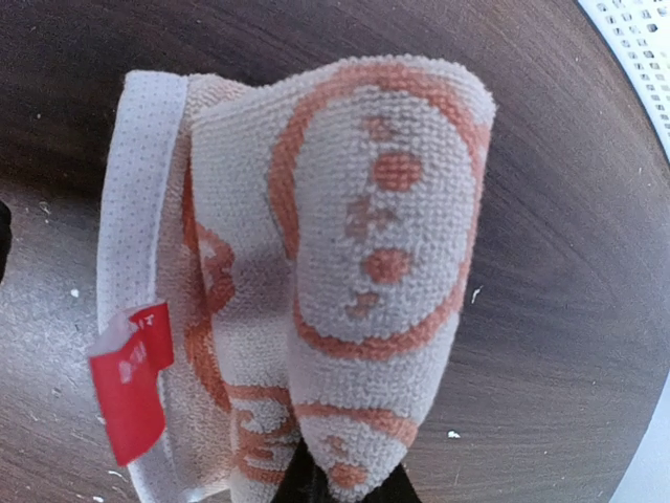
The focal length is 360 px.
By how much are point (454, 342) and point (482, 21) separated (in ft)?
0.48

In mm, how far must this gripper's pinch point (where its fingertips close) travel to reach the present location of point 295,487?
33

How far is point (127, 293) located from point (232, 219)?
0.107 feet

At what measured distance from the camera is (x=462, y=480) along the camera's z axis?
15.5 centimetres

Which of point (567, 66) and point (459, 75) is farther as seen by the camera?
point (567, 66)

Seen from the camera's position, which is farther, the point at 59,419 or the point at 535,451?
the point at 535,451

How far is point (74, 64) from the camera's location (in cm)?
8.0

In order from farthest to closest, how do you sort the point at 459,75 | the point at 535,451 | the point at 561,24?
the point at 535,451, the point at 561,24, the point at 459,75

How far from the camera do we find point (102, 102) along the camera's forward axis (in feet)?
0.28

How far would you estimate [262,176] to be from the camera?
0.212ft

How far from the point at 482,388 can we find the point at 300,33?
0.17 meters

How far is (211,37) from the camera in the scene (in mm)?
96

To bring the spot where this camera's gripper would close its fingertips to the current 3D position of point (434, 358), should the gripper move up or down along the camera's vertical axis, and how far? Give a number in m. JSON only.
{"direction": "up", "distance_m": 0.035}

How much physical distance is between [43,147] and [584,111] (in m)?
0.26

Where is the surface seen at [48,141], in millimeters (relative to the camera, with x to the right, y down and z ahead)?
(-90, -33, 81)

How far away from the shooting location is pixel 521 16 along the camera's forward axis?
0.14 meters

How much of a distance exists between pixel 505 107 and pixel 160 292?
152 mm

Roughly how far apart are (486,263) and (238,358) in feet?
0.35

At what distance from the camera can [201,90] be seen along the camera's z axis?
0.07 m

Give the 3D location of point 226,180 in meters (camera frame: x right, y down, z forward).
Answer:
(-0.023, -0.014, 0.069)

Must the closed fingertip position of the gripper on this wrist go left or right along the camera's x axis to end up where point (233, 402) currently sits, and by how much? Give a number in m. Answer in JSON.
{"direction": "left", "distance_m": 0.030}

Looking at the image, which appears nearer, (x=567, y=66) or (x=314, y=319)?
(x=314, y=319)

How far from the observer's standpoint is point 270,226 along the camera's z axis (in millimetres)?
70

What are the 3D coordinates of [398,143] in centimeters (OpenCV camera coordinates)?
(0.9, -1.6, 5.2)

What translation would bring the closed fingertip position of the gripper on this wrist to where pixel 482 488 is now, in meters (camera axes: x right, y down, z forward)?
(0.081, 0.085, 0.071)

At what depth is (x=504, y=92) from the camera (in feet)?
0.46

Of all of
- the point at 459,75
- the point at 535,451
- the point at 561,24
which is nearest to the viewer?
the point at 459,75
